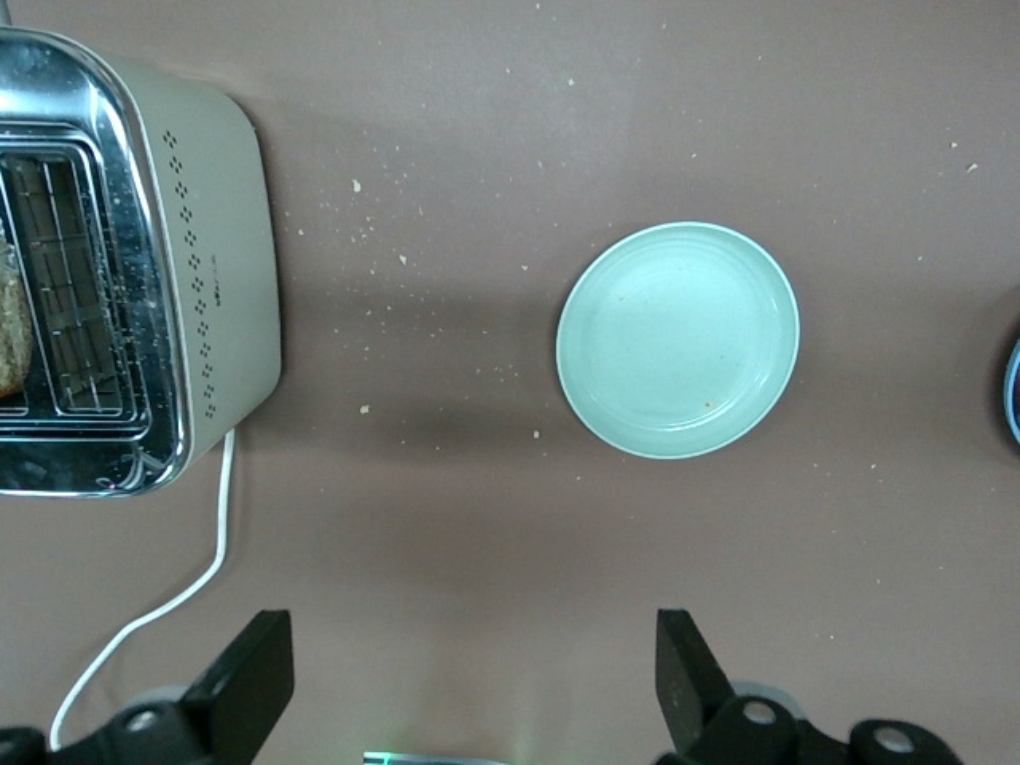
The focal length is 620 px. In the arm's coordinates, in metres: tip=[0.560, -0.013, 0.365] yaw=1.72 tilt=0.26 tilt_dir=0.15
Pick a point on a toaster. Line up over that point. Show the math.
Toaster: at (139, 311)
Where the gripper would land: (501, 312)
Gap right in the image: about -0.188 m
Gap up in the image: about 0.046 m
Image right, in the arm's axes = (cos(yaw), sin(yaw)) = (cos(1.72), sin(1.72)) = (-0.149, 0.989)
Image up, in the arm's axes = (-sin(yaw), cos(yaw)) = (-0.989, -0.149)
Move = gap right * image right + gap up * image up = -0.188 * (-0.149, 0.989) + 0.046 * (-0.989, -0.149) = (-0.017, -0.193) m
Target = tip + move = (0.560, -0.013) + (-0.017, -0.193) = (0.543, -0.206) m
Length of the move = sqrt((-0.017)^2 + (-0.193)^2) = 0.194 m
Already lined up (within 0.02 m)? 0.194 >= 0.02, so no
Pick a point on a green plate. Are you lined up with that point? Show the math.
Green plate: at (678, 338)
Where the gripper would land: (501, 312)
Gap right in the image: about 0.148 m
Gap up in the image: about -0.024 m
Image right, in the arm's axes = (cos(yaw), sin(yaw)) = (cos(1.72), sin(1.72)) = (-0.149, 0.989)
Image up, in the arm's axes = (-sin(yaw), cos(yaw)) = (-0.989, -0.149)
Move = gap right * image right + gap up * image up = 0.148 * (-0.149, 0.989) + (-0.024) * (-0.989, -0.149) = (0.002, 0.150) m
Target = tip + move = (0.560, -0.013) + (0.002, 0.150) = (0.562, 0.137) m
Length of the move = sqrt(0.002^2 + 0.150^2) = 0.150 m
Lined up (within 0.02 m)? 0.150 >= 0.02, so no
